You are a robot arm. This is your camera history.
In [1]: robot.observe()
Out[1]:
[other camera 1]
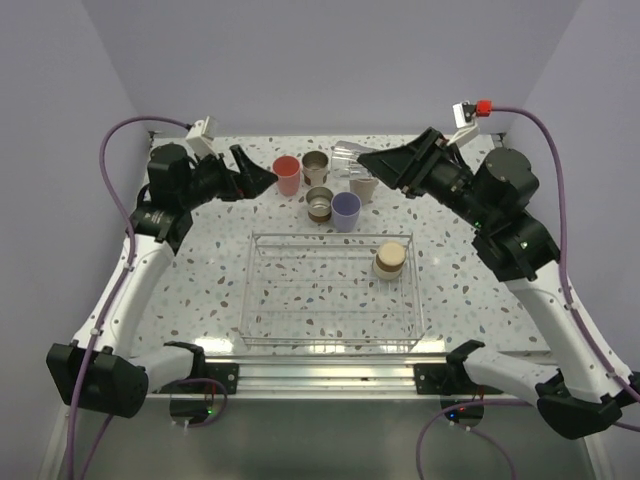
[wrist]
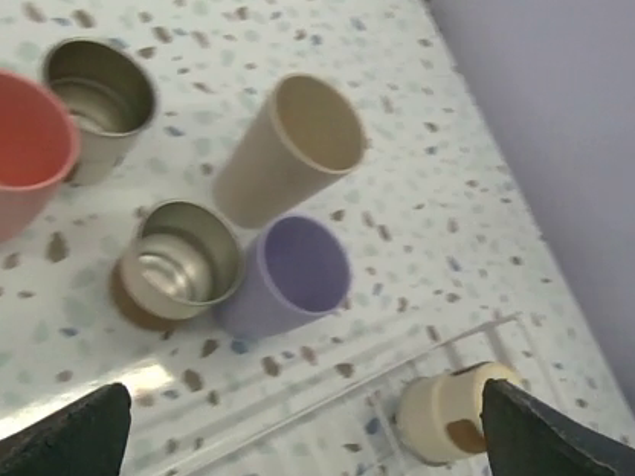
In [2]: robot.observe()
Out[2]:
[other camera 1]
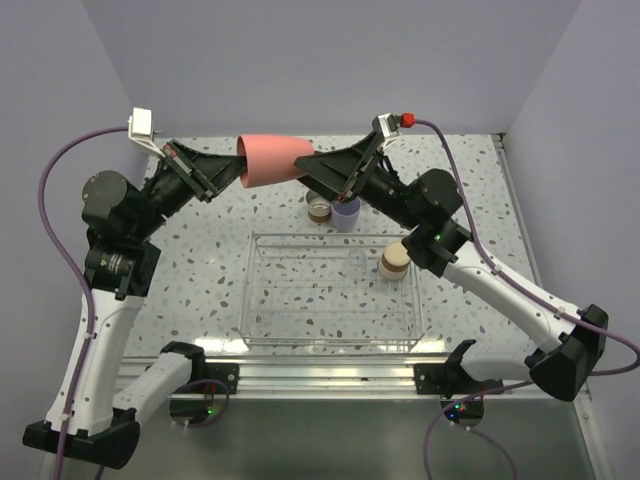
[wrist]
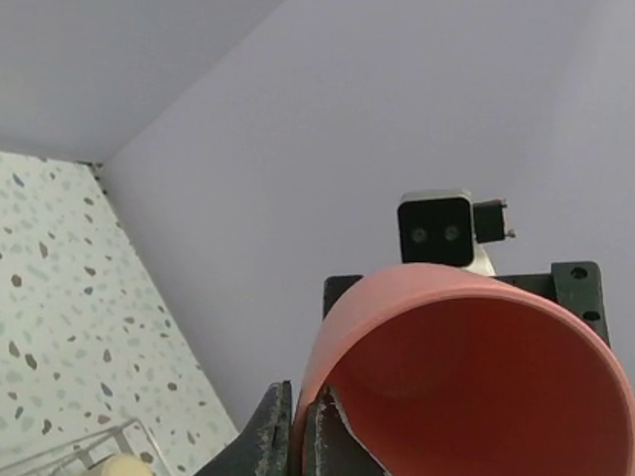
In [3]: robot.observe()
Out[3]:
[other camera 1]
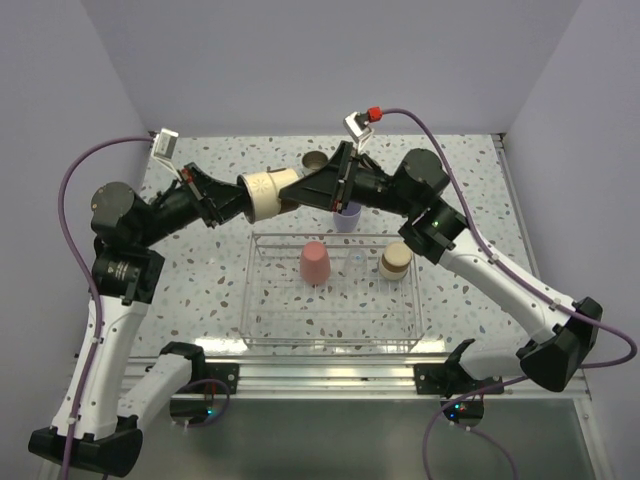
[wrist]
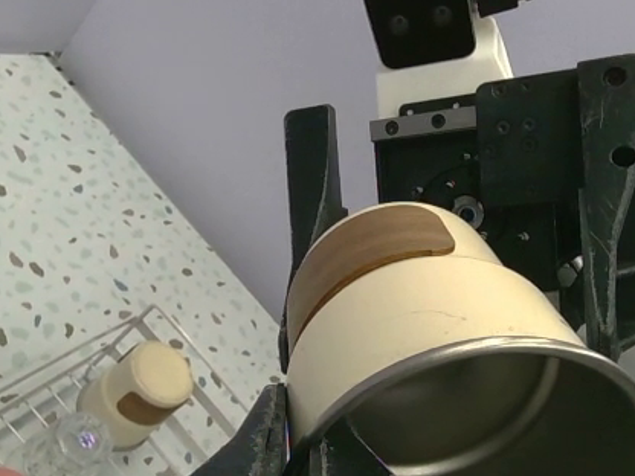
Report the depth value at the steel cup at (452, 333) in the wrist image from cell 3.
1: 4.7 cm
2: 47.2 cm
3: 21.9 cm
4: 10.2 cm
4
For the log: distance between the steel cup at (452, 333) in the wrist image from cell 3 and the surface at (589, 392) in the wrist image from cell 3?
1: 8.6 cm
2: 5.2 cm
2
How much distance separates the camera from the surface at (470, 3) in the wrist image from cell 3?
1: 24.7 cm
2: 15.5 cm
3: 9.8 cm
1
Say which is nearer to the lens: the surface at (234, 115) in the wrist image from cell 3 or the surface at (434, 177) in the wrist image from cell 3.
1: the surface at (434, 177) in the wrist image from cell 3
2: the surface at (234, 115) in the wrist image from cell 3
1
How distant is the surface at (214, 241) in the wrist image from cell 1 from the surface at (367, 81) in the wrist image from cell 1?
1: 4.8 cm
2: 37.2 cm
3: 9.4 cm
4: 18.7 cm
2
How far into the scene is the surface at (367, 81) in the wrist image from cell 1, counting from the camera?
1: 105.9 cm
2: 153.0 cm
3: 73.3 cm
3
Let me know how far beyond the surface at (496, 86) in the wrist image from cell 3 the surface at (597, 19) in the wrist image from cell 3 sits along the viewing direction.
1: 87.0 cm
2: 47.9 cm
2
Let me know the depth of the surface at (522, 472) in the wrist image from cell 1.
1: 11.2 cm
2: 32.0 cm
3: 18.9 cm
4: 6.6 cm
1
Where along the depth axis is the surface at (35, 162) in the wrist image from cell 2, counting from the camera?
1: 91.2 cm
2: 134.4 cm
1
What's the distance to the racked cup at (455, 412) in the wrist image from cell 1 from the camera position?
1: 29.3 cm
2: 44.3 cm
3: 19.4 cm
2
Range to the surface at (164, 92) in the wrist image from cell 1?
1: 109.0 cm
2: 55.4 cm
2
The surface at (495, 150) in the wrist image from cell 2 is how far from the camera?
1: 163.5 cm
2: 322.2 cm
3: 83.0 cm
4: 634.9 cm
3
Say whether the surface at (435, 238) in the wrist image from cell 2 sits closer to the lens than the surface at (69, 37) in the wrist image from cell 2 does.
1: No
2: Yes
2
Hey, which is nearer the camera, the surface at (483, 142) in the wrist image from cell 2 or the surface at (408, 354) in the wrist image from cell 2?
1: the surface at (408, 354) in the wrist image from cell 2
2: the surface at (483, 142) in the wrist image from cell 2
1
